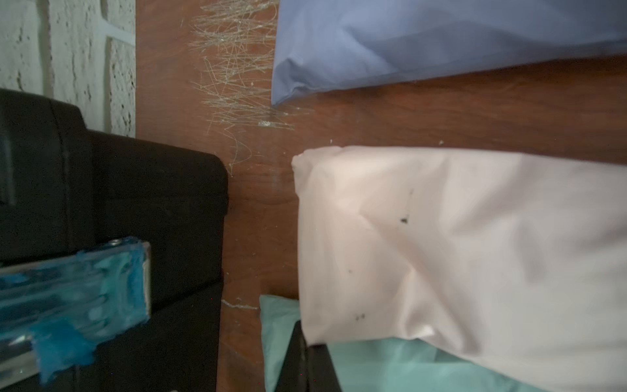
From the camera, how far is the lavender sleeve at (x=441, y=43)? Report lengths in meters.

0.080 meters

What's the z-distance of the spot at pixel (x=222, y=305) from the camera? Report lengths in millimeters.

200 millimeters

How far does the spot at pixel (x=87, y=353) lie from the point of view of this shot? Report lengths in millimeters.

98 millimeters

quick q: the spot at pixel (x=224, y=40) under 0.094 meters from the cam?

nope

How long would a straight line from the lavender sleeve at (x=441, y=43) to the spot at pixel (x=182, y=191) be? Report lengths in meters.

0.152 meters

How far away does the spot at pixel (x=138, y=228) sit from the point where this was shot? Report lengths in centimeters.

12.0 centimeters

